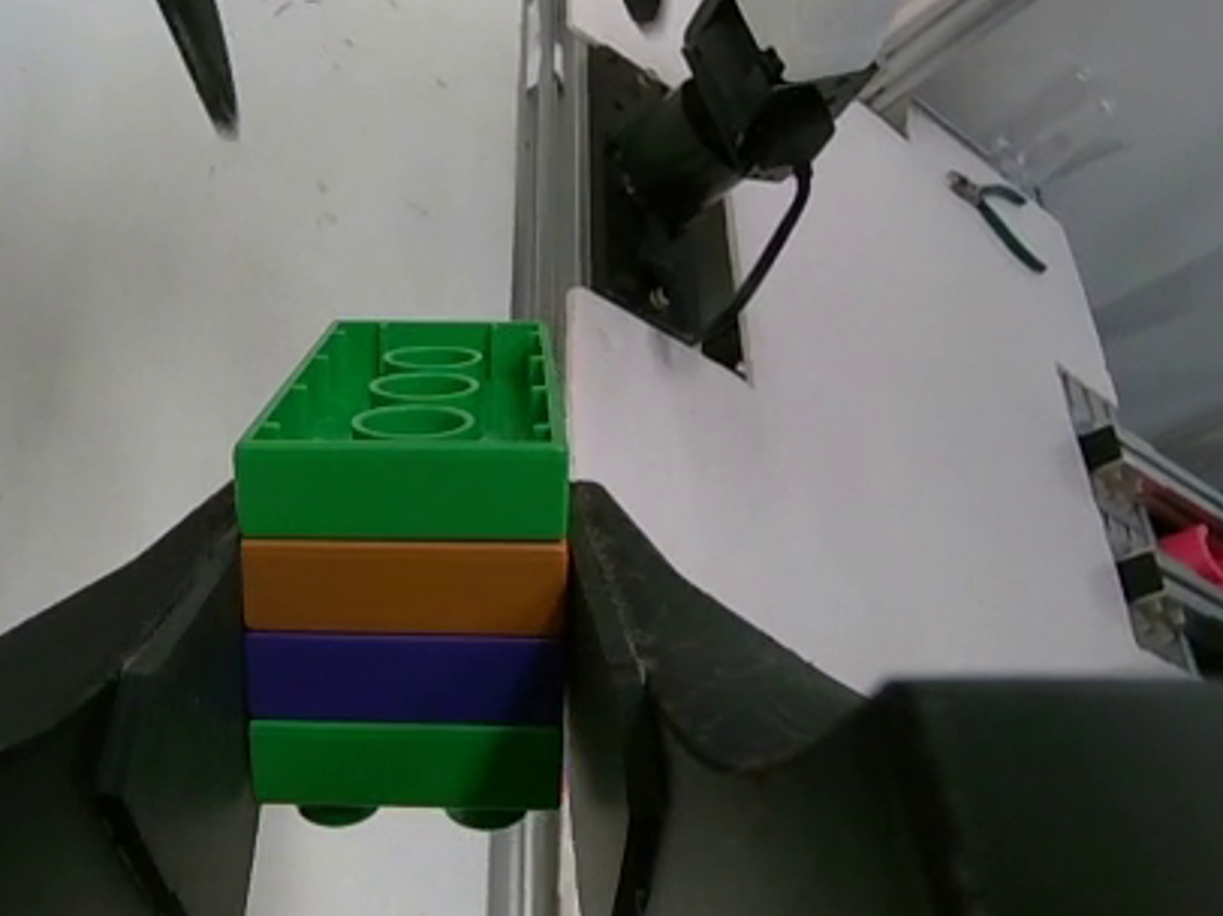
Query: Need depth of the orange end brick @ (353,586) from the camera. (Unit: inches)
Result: Roughly 4.5 inches.
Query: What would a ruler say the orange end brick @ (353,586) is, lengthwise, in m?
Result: It's about 0.031 meters long.
